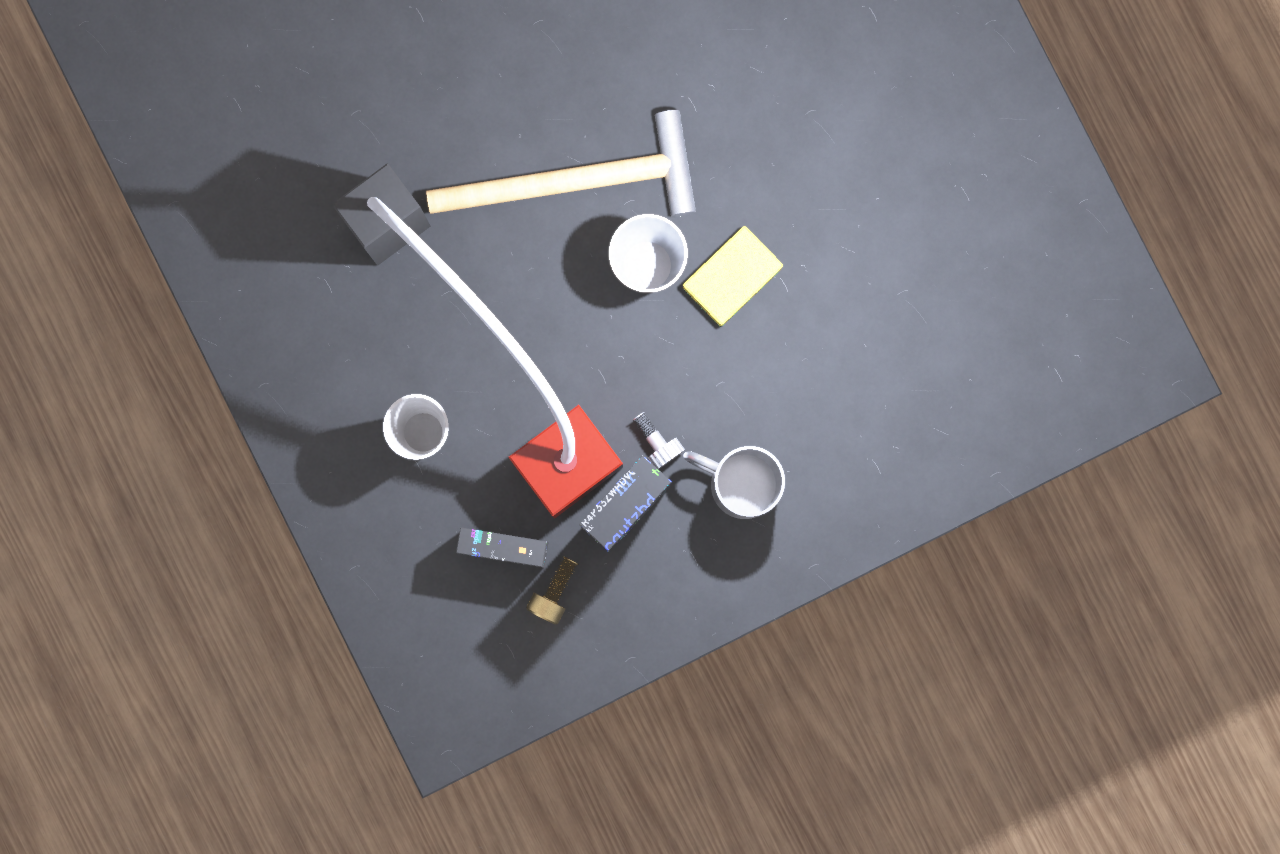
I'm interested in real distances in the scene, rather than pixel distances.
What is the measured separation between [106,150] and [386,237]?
351mm

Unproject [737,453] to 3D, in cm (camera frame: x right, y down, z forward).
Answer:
(10.2, 2.8, 277.8)

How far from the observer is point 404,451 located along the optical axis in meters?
2.750

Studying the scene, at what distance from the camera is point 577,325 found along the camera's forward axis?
283.8 cm

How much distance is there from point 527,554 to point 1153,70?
134.1cm

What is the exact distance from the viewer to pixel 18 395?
3585mm

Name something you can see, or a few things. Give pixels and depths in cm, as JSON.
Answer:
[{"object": "bolt", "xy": [549, 601], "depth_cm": 278.3}, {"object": "box", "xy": [502, 547], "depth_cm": 275.3}]

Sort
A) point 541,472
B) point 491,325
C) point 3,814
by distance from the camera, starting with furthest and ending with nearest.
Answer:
point 3,814 > point 541,472 > point 491,325

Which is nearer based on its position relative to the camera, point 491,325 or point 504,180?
point 491,325

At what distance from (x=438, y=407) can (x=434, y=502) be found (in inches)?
5.59

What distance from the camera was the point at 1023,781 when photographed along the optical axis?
3564 mm

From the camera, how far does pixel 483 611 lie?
9.250ft

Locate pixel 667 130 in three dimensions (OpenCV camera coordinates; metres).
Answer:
(0.029, -0.315, 2.824)

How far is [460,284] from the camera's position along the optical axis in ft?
8.336

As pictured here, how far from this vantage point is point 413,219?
2.731 meters

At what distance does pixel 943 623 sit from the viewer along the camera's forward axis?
3575 millimetres

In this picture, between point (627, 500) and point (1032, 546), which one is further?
point (1032, 546)

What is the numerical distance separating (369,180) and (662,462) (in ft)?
1.396
